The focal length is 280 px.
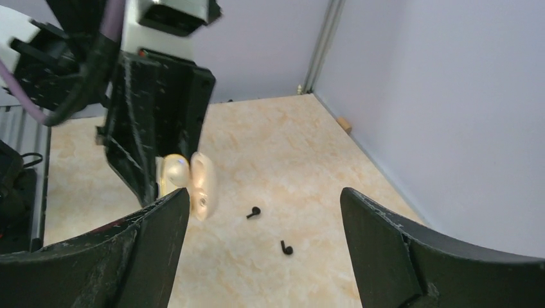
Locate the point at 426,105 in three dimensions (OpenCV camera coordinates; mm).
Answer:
(338, -111, 607)

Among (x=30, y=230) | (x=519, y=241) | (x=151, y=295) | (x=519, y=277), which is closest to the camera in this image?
(x=519, y=277)

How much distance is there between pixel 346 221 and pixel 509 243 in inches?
22.01

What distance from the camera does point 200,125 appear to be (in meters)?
0.247

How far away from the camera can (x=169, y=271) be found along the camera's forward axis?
0.386ft

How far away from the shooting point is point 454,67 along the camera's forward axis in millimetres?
543

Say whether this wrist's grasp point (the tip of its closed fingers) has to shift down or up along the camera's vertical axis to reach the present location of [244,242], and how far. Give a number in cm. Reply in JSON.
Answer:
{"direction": "down", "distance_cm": 13.7}

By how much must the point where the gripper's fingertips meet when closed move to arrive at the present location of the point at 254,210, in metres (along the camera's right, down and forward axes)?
(-0.032, 0.086, 0.399)

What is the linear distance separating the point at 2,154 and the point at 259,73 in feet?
2.065

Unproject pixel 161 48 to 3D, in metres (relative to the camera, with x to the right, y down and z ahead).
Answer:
(-0.092, -0.089, 0.229)

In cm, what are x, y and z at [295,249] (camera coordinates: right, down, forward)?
(4.2, 17.5, 51.6)

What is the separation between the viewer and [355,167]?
2.309 ft

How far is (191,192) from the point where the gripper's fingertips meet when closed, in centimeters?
9.1

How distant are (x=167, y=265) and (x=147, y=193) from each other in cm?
11.1

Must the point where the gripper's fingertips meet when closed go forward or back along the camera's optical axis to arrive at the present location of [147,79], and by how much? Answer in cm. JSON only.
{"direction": "forward", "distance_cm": 6.3}

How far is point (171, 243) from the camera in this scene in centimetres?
12.1

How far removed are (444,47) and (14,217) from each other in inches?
32.54

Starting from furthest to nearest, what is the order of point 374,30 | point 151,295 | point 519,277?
point 374,30
point 151,295
point 519,277

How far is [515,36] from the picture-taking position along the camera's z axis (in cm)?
45.3

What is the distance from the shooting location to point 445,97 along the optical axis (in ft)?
1.862

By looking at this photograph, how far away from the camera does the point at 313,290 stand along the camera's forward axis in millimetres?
469

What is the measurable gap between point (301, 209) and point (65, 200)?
44.3 cm

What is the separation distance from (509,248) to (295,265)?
15.65 inches

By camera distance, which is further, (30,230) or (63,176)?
(63,176)

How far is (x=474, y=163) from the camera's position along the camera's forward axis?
1.766 ft

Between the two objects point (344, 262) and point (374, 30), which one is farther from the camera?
point (374, 30)
